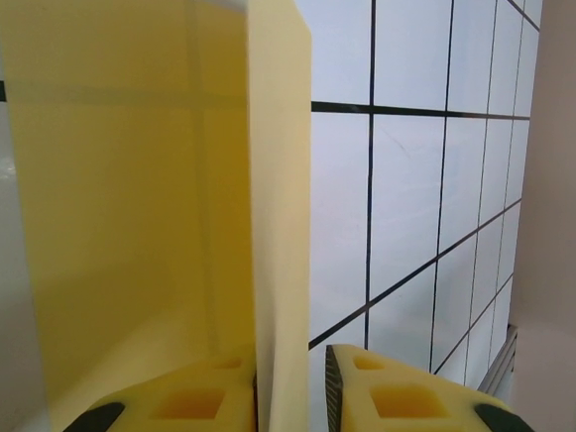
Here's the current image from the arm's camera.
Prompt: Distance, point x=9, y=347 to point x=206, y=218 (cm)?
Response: 5.7 centimetres

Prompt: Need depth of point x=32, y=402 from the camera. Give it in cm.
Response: 8.8 centimetres

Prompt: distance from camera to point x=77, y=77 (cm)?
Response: 8.7 centimetres

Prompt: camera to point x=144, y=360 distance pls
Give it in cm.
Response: 10.8 centimetres

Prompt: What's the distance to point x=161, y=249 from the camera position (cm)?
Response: 10.8 centimetres

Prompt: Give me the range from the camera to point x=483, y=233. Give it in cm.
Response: 36.8 centimetres

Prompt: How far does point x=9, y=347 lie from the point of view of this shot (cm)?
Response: 8.3 centimetres

